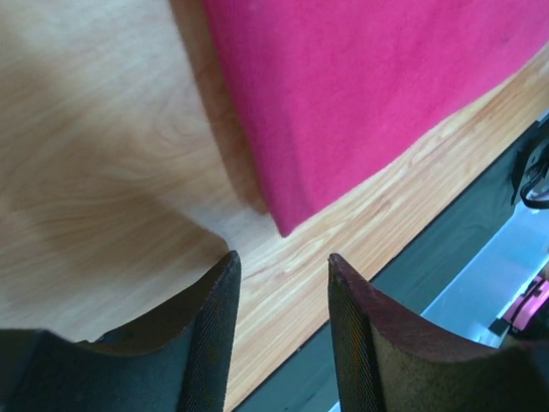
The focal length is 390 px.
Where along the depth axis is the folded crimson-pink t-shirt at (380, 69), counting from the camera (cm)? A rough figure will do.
I'd estimate 13 cm.
